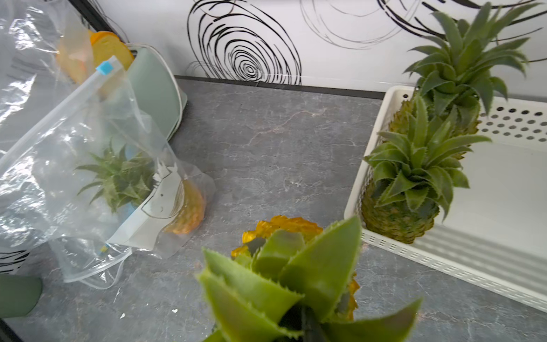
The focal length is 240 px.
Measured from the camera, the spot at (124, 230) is 13.2 inches away.
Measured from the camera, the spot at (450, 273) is 12.8 inches away.
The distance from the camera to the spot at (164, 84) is 23.1 inches.
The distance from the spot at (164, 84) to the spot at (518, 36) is 26.7 inches.
